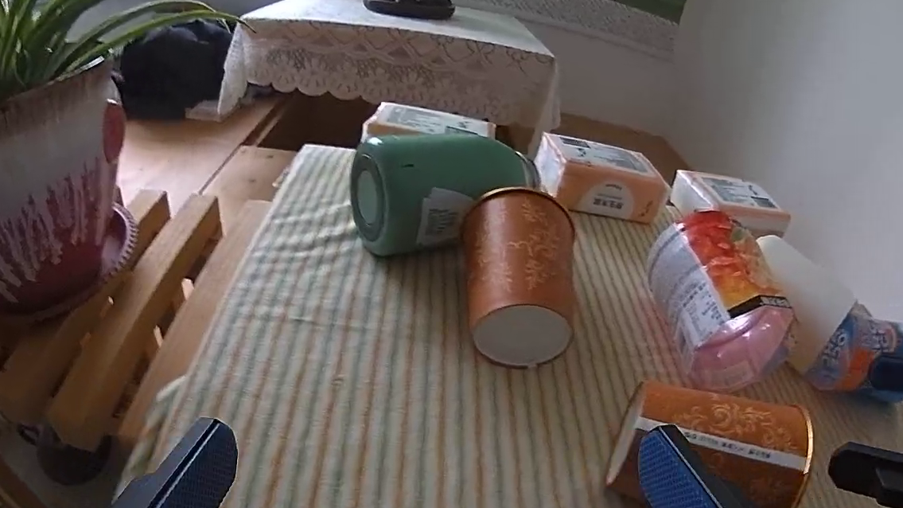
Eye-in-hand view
If this photo were rotated a quarter turn counterclockwise, would the potted plant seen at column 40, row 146 end up below or above the green bottle seen at column 416, row 186? -> below
From the camera's view, would pushing the orange patterned paper cup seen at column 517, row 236 on its left side make it slide toward the potted plant? -> no
If the robot must leave behind whichever item appears nearer the bottom of the photo, which of the potted plant or the orange patterned paper cup does it take? -> the potted plant
